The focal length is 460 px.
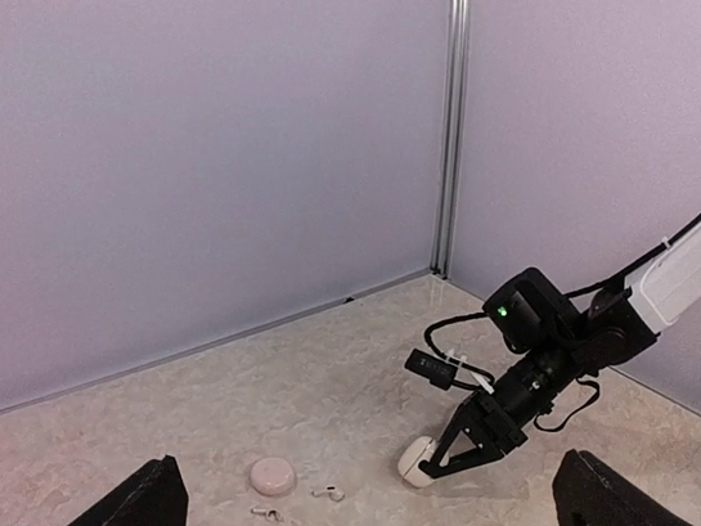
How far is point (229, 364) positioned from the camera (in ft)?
2.153

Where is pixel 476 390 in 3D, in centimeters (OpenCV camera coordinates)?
(12.9, 13.1, 44.2)

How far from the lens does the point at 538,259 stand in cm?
80.7

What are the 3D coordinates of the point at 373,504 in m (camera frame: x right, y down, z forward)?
(0.023, 0.258, 0.438)

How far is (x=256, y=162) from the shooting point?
0.673 m

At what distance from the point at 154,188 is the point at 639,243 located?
744mm

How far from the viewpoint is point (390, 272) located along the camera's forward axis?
3.074 ft

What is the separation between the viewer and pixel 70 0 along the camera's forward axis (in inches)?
16.68

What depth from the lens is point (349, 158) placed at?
2.532ft

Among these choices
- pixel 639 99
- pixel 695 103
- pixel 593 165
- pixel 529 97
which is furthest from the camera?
pixel 529 97

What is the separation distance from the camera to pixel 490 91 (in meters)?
0.802

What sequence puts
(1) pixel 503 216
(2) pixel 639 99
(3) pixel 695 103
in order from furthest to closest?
(1) pixel 503 216 > (2) pixel 639 99 > (3) pixel 695 103

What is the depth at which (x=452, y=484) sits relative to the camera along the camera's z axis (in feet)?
1.514

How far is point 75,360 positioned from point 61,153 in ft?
1.005

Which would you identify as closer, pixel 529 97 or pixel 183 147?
pixel 183 147

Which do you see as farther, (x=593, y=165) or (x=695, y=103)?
(x=593, y=165)

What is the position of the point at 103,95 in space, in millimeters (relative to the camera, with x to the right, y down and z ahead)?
(-320, -215, 501)

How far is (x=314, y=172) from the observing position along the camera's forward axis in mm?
741

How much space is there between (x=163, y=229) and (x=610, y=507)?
25.32 inches

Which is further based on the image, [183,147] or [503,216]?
[503,216]

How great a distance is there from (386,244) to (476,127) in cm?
29.7

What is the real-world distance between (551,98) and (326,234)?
0.468m

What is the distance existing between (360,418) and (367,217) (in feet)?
1.322
